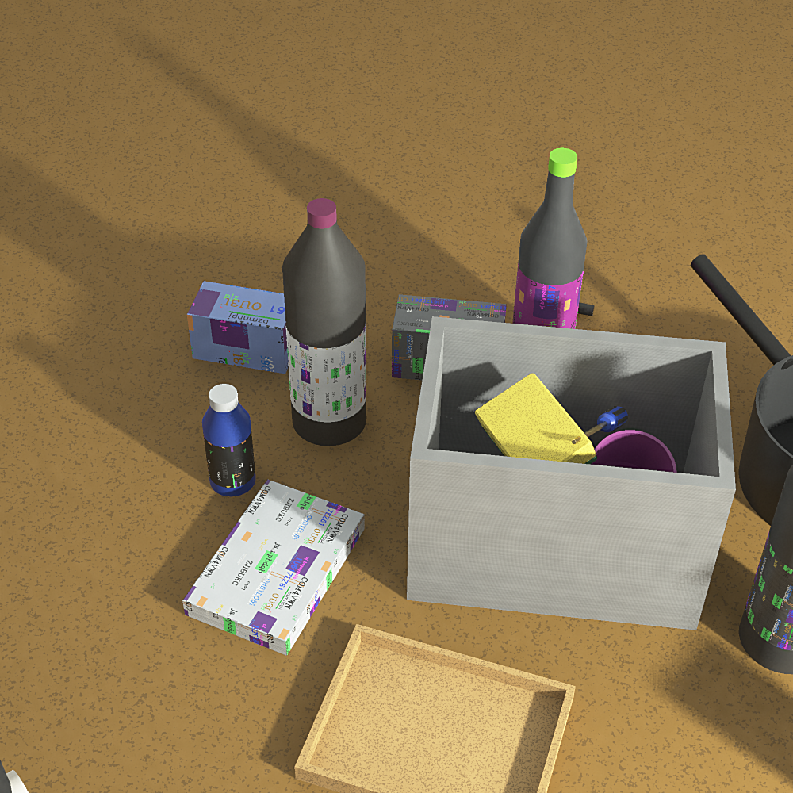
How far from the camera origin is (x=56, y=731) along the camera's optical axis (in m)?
1.322

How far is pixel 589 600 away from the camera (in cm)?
139.9

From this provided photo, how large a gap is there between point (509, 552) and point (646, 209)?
28.71 inches

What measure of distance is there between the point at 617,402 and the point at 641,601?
0.696 feet

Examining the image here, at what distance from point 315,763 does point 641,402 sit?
1.649 ft

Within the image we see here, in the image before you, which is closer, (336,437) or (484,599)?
(484,599)

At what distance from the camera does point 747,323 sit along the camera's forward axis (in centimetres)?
156.5

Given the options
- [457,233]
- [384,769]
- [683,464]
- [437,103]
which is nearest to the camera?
[384,769]

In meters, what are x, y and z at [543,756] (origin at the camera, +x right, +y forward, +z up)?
(0.140, 1.304, -0.343)

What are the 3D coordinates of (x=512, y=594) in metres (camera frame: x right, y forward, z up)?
(0.119, 1.407, -0.203)

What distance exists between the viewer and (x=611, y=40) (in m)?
2.229

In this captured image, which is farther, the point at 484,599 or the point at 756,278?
the point at 756,278

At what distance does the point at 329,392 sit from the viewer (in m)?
1.527

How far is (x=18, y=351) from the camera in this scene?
169.7 centimetres

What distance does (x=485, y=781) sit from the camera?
1.286 meters

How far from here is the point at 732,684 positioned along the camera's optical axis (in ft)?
4.483

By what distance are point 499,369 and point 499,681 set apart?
0.321 m
